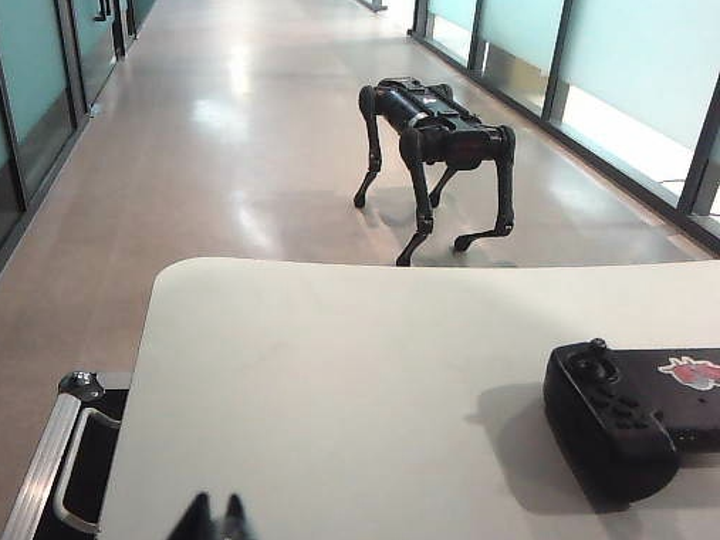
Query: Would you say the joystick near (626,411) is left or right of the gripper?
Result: right
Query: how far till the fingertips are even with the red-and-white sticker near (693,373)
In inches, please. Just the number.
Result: 10.7
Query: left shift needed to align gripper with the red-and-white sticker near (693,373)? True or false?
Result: False.
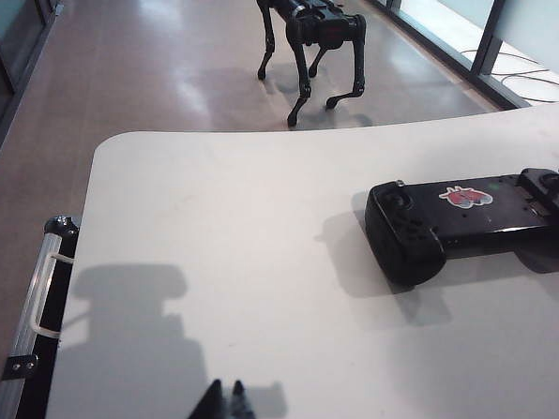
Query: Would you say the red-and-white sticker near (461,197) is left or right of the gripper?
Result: right
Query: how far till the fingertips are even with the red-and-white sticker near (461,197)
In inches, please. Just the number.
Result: 12.6
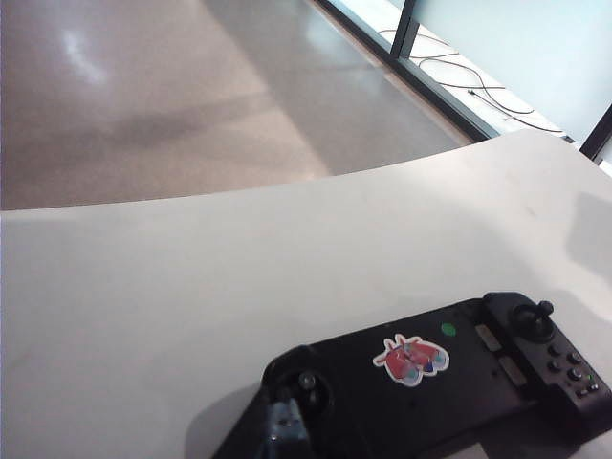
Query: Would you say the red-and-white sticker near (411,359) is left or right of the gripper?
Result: right
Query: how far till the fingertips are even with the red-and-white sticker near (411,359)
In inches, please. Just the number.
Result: 5.5
